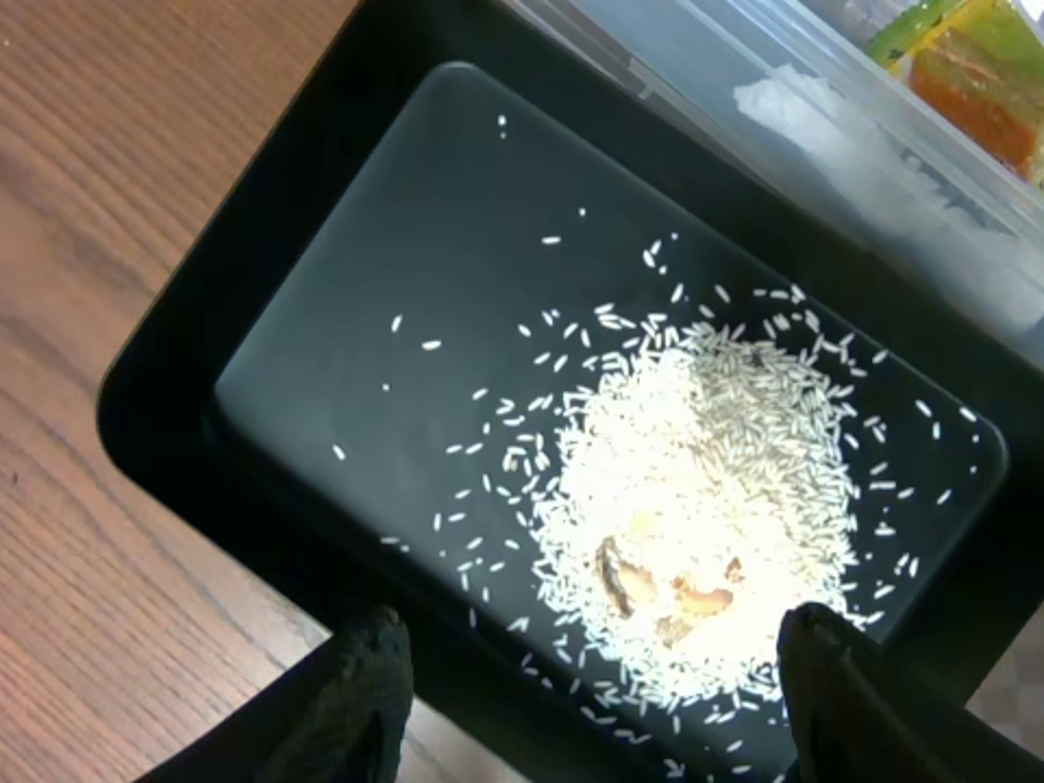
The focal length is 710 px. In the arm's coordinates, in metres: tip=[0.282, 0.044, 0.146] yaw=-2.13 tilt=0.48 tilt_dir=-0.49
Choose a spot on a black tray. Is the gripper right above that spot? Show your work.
Black tray: at (270, 518)
Spot straight below the gripper: (599, 501)
Offset right in the picture ≈ -0.117 m
Offset up in the picture ≈ -0.009 m
Picture right, in the arm's axes = (cos(yaw), sin(yaw)) = (cos(-2.13), sin(-2.13)) = (-0.531, -0.848)
Picture up, in the arm's axes = (-sin(yaw), cos(yaw)) = (0.848, -0.531)
Move = offset right × picture right + offset up × picture up = -0.117 × (-0.531, -0.848) + (-0.009) × (0.848, -0.531) = (0.054, 0.104) m
New position = tip + move = (0.282, 0.044) + (0.054, 0.104) = (0.336, 0.148) m
Distance to move = √(0.054² + 0.104²) = 0.117 m
Lined up (within 0.02 m)? 0.117 ≥ 0.02, so no
